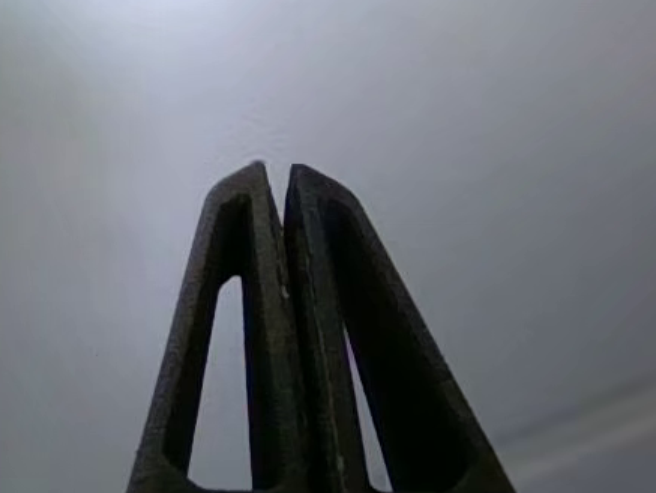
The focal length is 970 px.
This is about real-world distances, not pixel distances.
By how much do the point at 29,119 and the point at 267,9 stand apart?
107mm

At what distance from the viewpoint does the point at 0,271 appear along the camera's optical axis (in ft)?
1.324

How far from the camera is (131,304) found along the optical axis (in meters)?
0.434

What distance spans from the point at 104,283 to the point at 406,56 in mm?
166

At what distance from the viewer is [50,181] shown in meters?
0.392

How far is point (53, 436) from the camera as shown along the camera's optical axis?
1.493 feet

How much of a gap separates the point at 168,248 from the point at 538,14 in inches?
7.62

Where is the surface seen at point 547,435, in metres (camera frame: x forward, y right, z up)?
(0.580, 0.123, -0.108)

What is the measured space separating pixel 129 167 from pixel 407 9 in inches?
5.33

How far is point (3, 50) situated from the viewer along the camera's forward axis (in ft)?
1.181

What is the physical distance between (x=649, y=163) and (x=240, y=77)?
22.3 cm

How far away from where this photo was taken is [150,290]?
0.435 m

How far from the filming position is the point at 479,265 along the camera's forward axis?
0.499m

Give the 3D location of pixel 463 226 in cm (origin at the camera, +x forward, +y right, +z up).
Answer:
(48.3, 6.3, 1.0)

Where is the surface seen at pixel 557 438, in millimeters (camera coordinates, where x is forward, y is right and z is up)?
(583, 130, -111)

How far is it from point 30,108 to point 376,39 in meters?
0.149

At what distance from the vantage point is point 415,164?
0.455 meters

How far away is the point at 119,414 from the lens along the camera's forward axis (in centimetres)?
46.2
